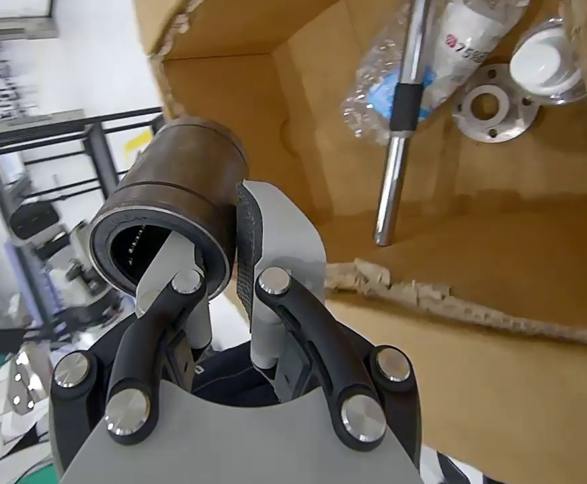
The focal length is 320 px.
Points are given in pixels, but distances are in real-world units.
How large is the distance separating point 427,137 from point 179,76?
0.803 ft

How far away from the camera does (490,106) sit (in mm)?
243

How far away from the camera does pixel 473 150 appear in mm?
268

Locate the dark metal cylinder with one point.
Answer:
(173, 177)

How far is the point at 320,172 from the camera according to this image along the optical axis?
387 millimetres

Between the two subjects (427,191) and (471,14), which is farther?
(427,191)

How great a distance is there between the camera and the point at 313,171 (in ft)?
1.294

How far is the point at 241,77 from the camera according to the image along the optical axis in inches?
13.44

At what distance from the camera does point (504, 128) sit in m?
0.241

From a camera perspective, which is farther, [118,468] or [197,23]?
[197,23]

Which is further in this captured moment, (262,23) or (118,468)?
(262,23)

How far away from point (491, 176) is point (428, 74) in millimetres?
99

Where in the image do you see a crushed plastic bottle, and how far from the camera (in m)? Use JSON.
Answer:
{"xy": [475, 3], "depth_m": 0.186}

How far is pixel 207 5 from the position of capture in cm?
21.9

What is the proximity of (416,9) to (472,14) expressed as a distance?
34 millimetres

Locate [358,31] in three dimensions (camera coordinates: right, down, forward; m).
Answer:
(0.059, -0.192, 0.281)

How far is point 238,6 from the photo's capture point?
0.778ft

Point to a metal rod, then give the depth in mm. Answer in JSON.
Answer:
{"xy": [411, 71], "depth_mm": 212}

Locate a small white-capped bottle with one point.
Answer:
[543, 67]

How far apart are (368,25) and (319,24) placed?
58 mm

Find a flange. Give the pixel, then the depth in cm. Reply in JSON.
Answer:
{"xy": [493, 110], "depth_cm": 24.2}

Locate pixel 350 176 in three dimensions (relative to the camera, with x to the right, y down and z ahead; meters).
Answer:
(0.056, -0.069, 0.358)
